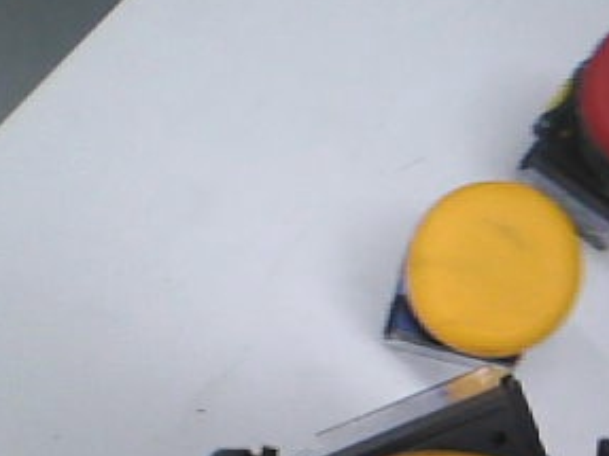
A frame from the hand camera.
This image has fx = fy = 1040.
The estimated depth of pixel (357,310) from the camera is 289 mm.
The estimated depth of pixel (143,30) from the camera is 307 mm.
The estimated depth of pixel (410,206) from the camera is 295 mm.
The estimated depth of pixel (276,196) from the camera is 297 mm.
The estimated depth of pixel (39,147) from the camera is 301 mm.
The estimated depth of pixel (446,5) from the camera is 307 mm.
Pixel (160,334) is at a depth of 289 mm.
